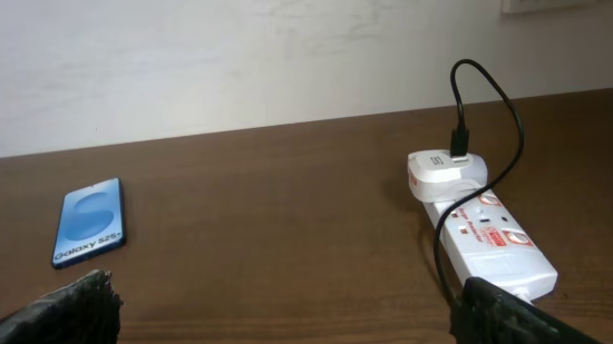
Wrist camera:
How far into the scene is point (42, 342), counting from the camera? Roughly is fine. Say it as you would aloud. Seven centimetres.
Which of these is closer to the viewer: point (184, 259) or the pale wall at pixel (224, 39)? Point (184, 259).
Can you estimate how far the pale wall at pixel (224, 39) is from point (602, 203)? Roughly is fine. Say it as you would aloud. Fifty-one centimetres.
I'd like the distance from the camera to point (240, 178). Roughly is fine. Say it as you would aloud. Forty-eight centimetres.
